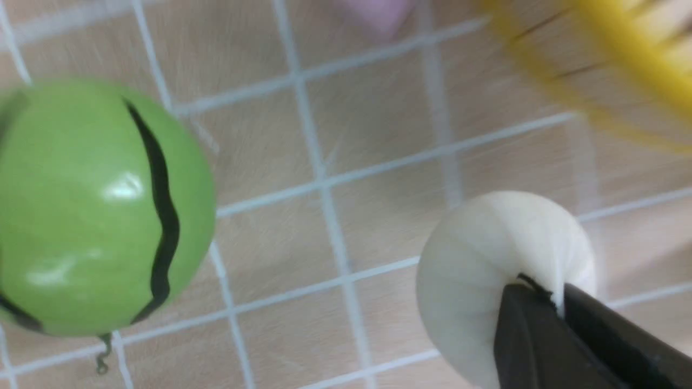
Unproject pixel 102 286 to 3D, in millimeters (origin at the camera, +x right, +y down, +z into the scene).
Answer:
(-61, 21, 122)

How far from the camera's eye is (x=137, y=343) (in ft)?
0.633

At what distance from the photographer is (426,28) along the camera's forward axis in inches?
6.47

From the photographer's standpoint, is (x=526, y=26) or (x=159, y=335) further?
(x=159, y=335)

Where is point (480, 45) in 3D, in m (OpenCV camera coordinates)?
(0.045, -0.053, 0.165)

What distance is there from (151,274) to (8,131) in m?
0.047

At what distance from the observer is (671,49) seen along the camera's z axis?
11.9 centimetres

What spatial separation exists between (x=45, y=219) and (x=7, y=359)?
0.124 meters

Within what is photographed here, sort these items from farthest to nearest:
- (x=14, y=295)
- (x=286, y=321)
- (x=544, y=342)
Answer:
1. (x=286, y=321)
2. (x=14, y=295)
3. (x=544, y=342)

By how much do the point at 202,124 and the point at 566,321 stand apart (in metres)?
0.132

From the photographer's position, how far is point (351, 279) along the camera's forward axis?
0.612 feet

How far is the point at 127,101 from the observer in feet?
0.406

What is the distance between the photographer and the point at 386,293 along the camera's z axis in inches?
7.38

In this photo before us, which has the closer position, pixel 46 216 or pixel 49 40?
pixel 46 216

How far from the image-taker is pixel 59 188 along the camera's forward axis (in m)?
0.110

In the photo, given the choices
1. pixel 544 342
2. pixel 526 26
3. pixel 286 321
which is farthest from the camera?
pixel 286 321

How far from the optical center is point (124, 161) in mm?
117

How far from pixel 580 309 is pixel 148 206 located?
4.02 inches

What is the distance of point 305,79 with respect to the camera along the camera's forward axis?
0.169 m

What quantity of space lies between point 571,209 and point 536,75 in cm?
5.1

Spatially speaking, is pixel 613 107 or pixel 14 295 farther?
pixel 613 107

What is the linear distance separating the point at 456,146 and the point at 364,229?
45mm

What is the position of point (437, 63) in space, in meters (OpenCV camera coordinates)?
(0.030, -0.047, 0.167)
